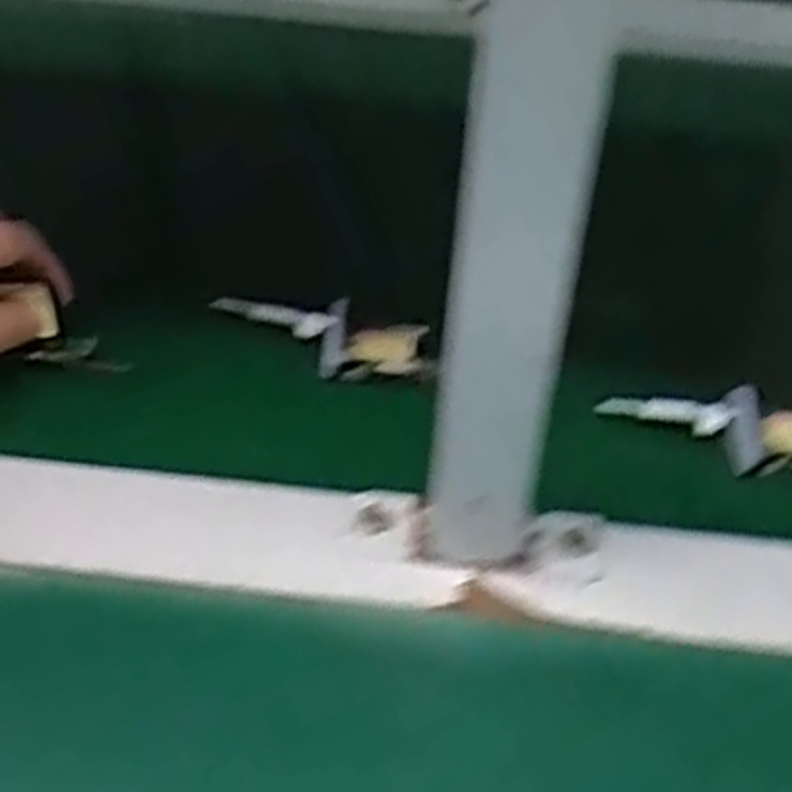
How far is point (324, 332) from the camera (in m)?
0.511
